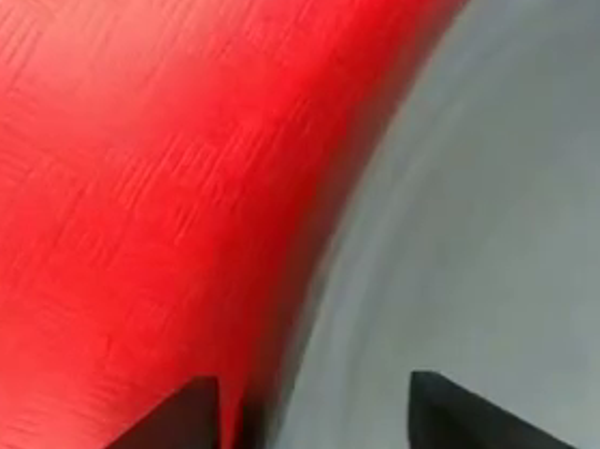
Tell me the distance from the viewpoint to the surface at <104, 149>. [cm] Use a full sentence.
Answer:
The distance between the lens and the surface at <104, 149> is 10.6 cm.
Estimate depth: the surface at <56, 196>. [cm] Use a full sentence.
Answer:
The surface at <56, 196> lies at roughly 10.4 cm from the camera.
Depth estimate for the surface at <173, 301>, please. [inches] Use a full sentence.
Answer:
The depth of the surface at <173, 301> is 4.6 in.
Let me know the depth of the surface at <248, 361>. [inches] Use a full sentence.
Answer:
The z-distance from the camera to the surface at <248, 361> is 4.9 in.
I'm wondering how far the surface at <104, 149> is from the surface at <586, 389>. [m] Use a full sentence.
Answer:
The straight-line distance between the surface at <586, 389> and the surface at <104, 149> is 0.124 m.
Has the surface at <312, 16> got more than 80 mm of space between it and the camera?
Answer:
Yes.
